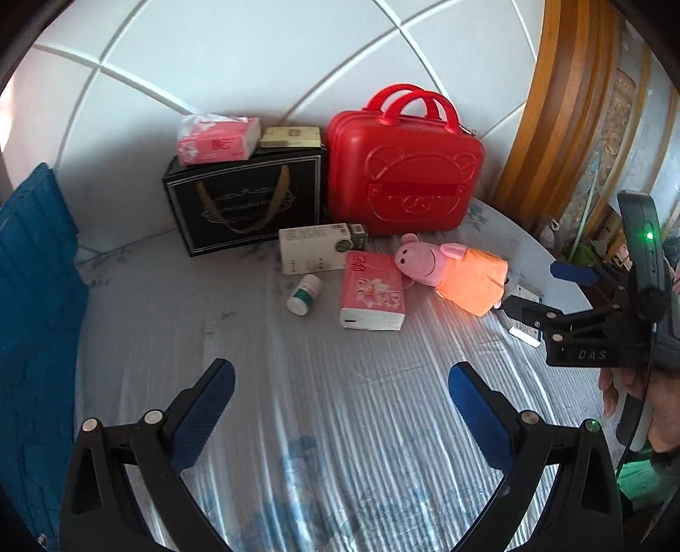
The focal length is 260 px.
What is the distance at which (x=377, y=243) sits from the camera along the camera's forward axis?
50.9 cm

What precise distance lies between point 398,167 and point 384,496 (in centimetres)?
47.3

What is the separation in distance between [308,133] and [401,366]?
419 mm

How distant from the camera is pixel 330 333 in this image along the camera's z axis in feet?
1.24

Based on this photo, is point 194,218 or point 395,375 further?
point 194,218

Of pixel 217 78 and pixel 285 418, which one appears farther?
pixel 217 78

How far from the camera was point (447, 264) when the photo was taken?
37.3 cm

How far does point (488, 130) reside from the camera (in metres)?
0.59

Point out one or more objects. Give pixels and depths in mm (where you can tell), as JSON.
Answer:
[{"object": "blue plastic crate", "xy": [34, 306]}, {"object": "black gift bag", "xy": [247, 200], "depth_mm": 405}, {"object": "round table", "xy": [340, 404], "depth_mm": 312}, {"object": "red bear-embossed case", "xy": [404, 170], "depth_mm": 393}, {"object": "yellowish box", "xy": [291, 137], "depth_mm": 385}]

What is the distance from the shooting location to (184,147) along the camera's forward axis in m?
0.30

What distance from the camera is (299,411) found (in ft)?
0.99

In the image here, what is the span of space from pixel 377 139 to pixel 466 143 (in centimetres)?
18.0

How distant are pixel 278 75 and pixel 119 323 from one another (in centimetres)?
54.7

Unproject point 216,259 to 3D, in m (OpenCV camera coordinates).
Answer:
(-0.234, -0.054, 0.458)

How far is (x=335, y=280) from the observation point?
44.3 centimetres

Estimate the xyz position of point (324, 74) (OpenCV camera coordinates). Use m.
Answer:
(-0.029, -0.420, 0.387)

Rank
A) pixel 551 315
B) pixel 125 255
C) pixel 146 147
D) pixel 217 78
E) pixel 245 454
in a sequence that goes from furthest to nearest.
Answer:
pixel 125 255 → pixel 146 147 → pixel 217 78 → pixel 245 454 → pixel 551 315

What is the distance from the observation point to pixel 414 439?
284 mm
